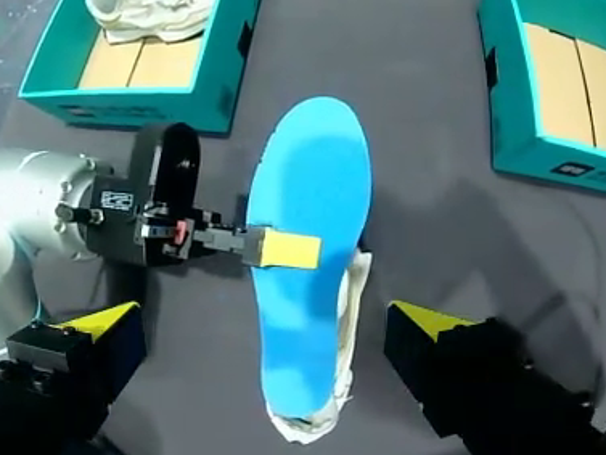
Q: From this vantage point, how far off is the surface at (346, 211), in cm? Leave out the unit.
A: 23.8
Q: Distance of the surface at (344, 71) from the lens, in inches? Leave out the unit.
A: 18.8
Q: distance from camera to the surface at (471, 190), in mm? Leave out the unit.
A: 441
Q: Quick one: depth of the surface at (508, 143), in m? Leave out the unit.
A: 0.379
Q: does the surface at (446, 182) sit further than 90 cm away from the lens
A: no
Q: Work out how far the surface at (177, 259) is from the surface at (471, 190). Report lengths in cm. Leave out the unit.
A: 39.7
